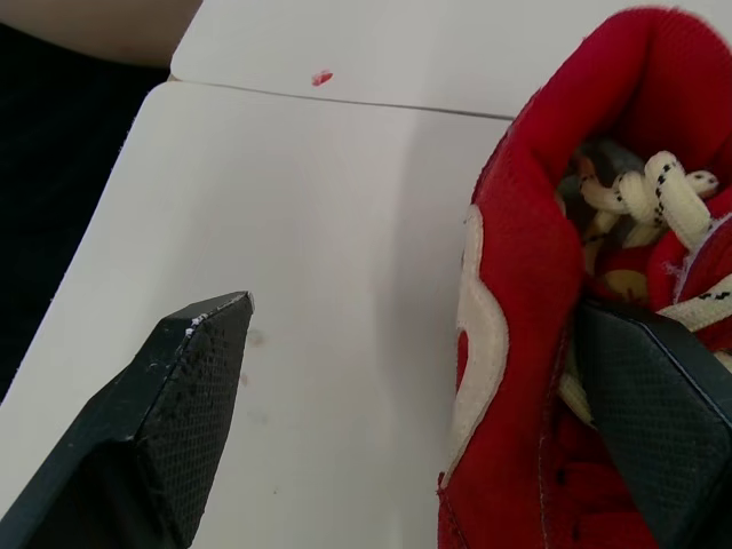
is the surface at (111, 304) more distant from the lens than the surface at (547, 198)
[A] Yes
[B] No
[A] Yes
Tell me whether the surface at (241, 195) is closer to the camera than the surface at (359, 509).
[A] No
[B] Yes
[A] No
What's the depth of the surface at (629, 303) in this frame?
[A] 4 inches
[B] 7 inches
[A] 4 inches
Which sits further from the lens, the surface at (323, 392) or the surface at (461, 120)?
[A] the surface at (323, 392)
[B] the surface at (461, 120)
[B] the surface at (461, 120)
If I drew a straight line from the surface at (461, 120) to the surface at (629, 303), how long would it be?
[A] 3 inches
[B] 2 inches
[A] 3 inches
